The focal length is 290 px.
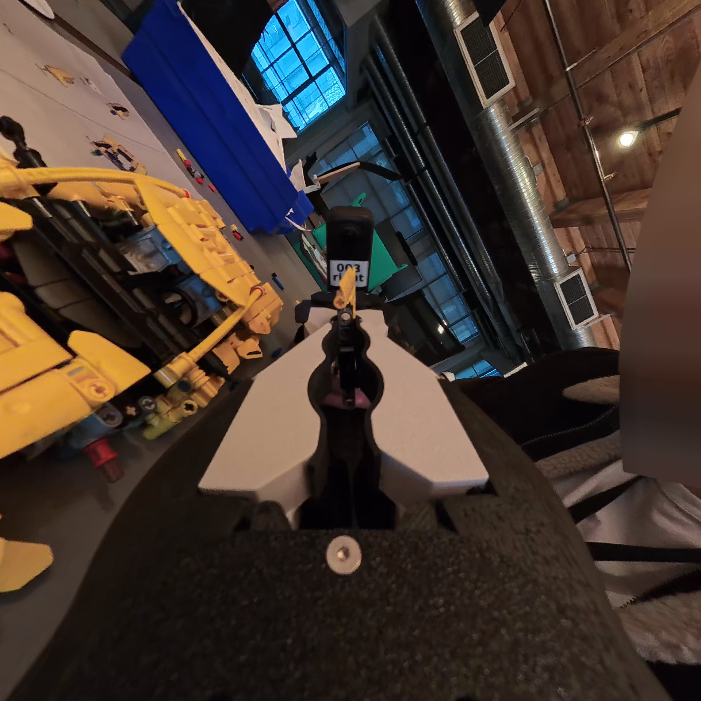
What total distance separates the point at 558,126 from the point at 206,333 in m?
4.530

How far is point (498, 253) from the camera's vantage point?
4.831 meters

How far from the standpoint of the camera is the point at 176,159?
0.376 meters

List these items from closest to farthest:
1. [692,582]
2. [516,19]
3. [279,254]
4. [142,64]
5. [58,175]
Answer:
1. [58,175]
2. [692,582]
3. [142,64]
4. [279,254]
5. [516,19]

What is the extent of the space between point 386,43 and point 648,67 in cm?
341.2

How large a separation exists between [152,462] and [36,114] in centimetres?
22.7

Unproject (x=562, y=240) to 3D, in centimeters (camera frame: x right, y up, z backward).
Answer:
(275.9, 142.6, -382.2)

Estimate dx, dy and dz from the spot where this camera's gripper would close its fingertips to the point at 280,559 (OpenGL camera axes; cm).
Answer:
(-1.2, -4.9, 10.4)

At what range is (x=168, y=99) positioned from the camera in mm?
410

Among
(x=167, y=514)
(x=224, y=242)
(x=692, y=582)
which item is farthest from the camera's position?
(x=692, y=582)

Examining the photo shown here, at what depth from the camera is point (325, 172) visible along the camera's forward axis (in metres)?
1.386

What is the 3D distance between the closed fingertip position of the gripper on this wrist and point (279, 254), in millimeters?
496

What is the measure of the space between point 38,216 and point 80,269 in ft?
0.073

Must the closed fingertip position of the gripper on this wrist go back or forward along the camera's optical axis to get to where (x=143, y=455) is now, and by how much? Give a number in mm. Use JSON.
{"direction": "back", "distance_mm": 18}

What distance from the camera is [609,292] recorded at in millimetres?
3736

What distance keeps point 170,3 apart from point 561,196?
465.2 centimetres

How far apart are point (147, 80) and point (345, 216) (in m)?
0.394

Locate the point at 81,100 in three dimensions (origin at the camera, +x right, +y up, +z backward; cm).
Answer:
(-22.5, 20.9, -24.7)

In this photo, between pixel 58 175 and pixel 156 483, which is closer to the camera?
pixel 156 483

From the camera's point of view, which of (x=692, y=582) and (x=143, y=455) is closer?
(x=143, y=455)

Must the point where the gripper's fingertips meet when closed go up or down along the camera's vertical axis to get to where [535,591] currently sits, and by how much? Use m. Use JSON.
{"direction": "down", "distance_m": 0.052}

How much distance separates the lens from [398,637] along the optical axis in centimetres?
4.1

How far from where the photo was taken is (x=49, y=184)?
0.375 ft

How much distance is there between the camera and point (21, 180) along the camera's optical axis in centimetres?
9.9

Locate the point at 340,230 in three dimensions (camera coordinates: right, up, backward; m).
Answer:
(-0.010, 0.112, -0.274)

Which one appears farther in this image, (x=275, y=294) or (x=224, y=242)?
(x=275, y=294)

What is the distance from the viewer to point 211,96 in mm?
403
